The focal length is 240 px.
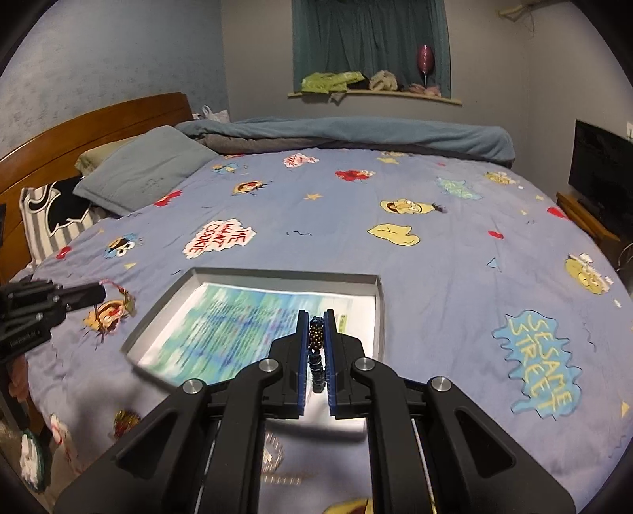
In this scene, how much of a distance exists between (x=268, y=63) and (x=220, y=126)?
1.27 meters

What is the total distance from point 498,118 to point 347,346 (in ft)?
8.58

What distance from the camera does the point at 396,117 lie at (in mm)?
1859

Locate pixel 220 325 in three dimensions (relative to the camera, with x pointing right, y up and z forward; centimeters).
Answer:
(-12.1, -8.8, 29.7)

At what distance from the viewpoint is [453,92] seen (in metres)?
1.54

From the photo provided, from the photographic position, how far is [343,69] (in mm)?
2090

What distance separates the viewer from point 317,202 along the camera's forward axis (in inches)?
23.39

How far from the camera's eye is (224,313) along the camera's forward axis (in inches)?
12.49

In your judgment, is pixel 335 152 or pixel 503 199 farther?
pixel 335 152

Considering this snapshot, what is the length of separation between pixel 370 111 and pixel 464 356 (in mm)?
2253

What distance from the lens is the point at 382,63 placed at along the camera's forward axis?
1.97m

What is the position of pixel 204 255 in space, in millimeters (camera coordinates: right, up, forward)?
(-213, 8, 445)

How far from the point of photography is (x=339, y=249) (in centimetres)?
41.7

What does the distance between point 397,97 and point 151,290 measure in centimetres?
230.1

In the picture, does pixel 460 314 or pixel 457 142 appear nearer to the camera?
pixel 460 314

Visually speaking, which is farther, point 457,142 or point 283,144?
point 283,144

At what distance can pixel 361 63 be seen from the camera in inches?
78.42
